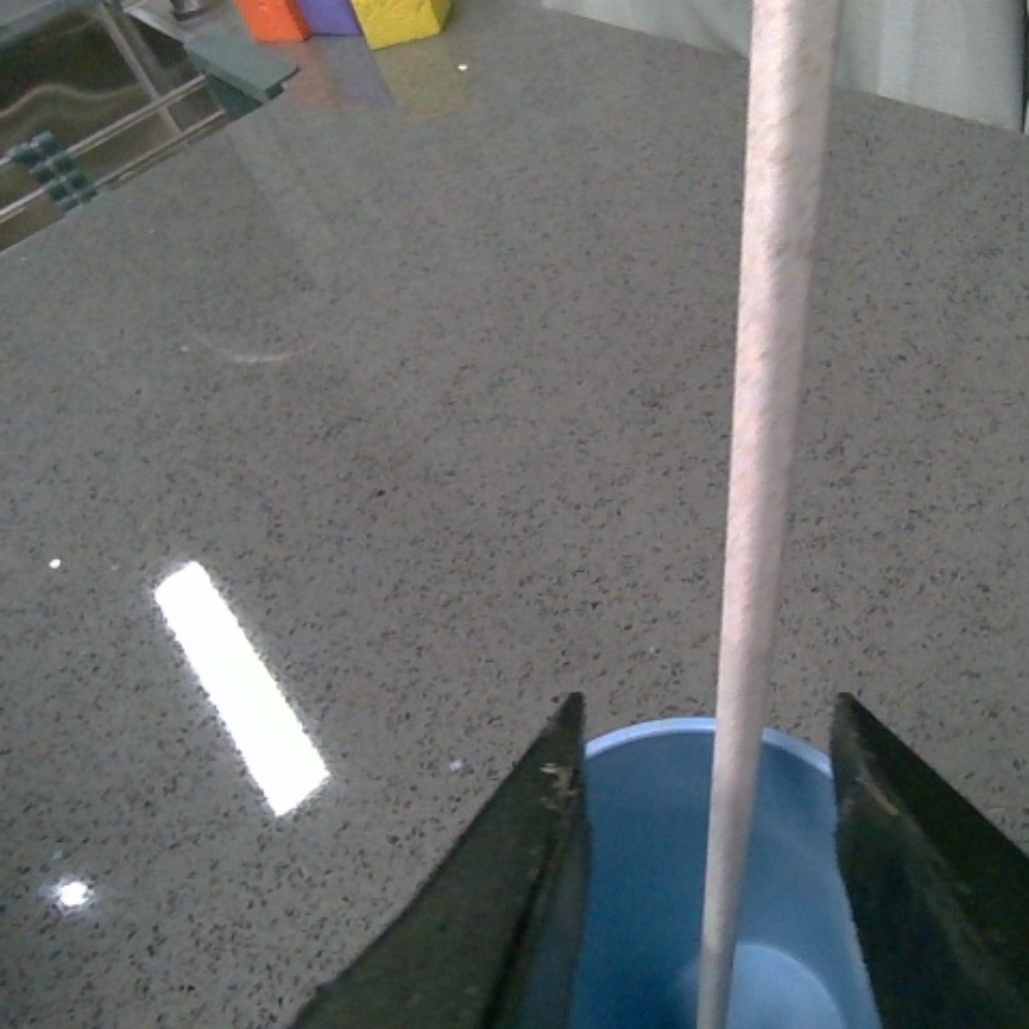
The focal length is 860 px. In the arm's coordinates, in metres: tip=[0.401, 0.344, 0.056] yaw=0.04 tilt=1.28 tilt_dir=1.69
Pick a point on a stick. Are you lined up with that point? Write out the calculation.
Stick: pixel (762, 474)
Spot straight below the gripper: (794, 1020)
Error right in the image ≈ 0.012 m (measured parallel to the ground, though from here the point appears left of the landing spot)
Error up in the image ≈ 0.005 m
Image right, in the arm's axes = (cos(yaw), sin(yaw)) = (cos(0.04), sin(0.04)) = (0.999, 0.040)
Image up, in the arm's axes = (-sin(yaw), cos(yaw)) = (-0.040, 0.999)
Move = error right · image right + error up · image up = 0.012 · (0.999, 0.040) + 0.005 · (-0.040, 0.999) = (0.012, 0.005) m
New position = tip + move = (0.401, 0.344) + (0.012, 0.005) = (0.413, 0.349) m
Length of the move = √(0.012² + 0.005²) = 0.013 m
Lined up (within 0.02 m)? 0.013 < 0.02, so yes
